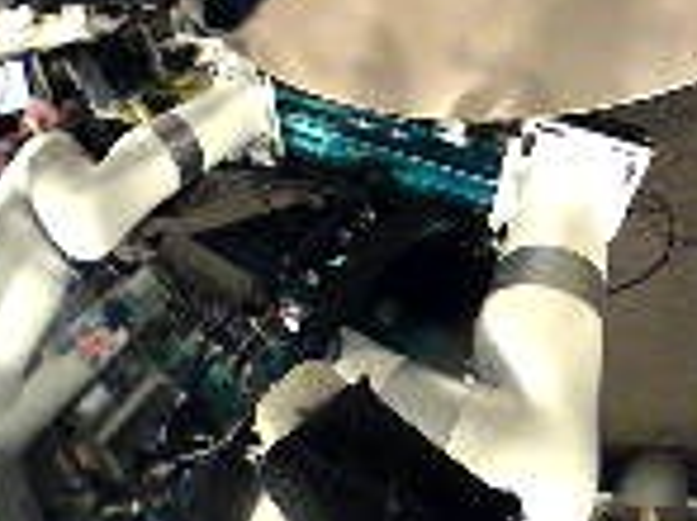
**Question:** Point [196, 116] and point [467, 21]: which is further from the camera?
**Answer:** point [196, 116]

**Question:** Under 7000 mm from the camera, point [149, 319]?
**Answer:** yes

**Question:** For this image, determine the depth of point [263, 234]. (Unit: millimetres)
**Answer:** 500

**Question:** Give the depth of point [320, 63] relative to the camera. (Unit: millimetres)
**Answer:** 319

